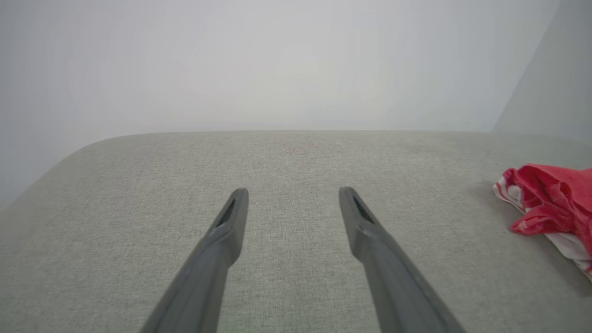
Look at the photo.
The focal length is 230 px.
<question>Distance from camera: which is greater, the spot at pixel [120, 318] or the spot at pixel [503, 18]?</question>
<answer>spot at pixel [503, 18]</answer>
<question>Distance from camera: which is greater, the spot at pixel [458, 184] or the spot at pixel [516, 50]?</question>
<answer>spot at pixel [516, 50]</answer>
<question>Distance from camera: which is greater, the spot at pixel [64, 108] or the spot at pixel [538, 102]?</question>
<answer>spot at pixel [538, 102]</answer>
<question>From the camera, how far is the spot at pixel [523, 29]? [millimetres] Leave out the unit.</question>
<answer>554</answer>
<question>Using depth, how far is the spot at pixel [458, 184] from the spot at pixel [64, 108]? [millimetres] Leave out the unit.</question>
<answer>792</answer>
